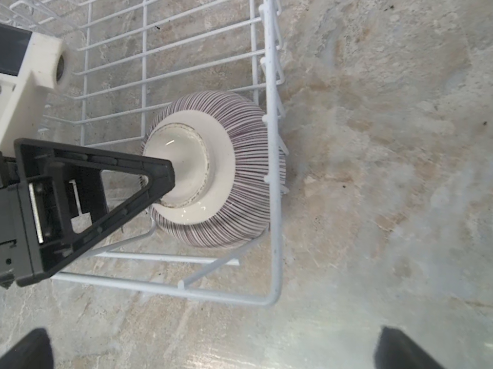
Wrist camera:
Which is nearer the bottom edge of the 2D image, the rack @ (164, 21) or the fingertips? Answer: The fingertips.
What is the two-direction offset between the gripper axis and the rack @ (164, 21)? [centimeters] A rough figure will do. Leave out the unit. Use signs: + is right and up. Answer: [-5, 4]
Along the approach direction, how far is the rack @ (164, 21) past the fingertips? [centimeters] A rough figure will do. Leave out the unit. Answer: 30
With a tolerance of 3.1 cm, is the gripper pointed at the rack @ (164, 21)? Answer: No.
